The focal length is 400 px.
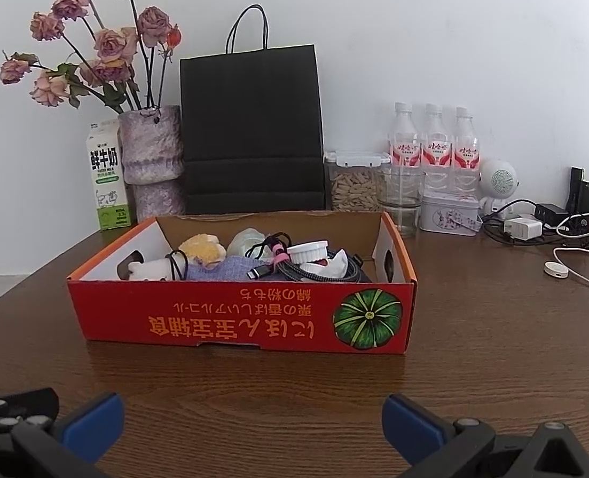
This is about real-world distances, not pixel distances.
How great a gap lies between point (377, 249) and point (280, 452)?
341 mm

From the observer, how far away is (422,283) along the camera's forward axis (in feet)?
1.60

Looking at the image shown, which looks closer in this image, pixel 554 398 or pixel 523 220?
pixel 554 398

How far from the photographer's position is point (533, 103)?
2.334 feet

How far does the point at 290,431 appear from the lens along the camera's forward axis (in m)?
0.26

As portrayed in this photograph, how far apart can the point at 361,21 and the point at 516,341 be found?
655 mm

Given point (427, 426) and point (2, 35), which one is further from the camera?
point (2, 35)

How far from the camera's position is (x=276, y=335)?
345 millimetres

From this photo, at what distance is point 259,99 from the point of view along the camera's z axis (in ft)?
2.23

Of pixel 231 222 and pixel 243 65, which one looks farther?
pixel 243 65

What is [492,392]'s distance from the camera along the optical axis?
0.28 metres

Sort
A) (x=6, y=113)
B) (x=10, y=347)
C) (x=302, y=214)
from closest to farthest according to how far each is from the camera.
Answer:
(x=10, y=347)
(x=302, y=214)
(x=6, y=113)

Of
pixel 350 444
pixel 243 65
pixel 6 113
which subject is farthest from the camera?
pixel 6 113

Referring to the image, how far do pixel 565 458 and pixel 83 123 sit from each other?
1.01m

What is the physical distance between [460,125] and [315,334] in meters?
0.59

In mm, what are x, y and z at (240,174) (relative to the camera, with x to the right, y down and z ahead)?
(-98, -121, 723)

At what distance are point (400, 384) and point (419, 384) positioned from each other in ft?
0.05

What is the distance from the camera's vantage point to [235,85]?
681 mm

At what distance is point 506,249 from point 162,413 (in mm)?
579

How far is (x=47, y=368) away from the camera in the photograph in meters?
0.33

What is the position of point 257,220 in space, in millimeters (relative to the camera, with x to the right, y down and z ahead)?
(-51, -27, 551)

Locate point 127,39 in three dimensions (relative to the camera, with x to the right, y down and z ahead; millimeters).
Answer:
(-272, -358, 582)

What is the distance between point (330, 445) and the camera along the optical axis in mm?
244
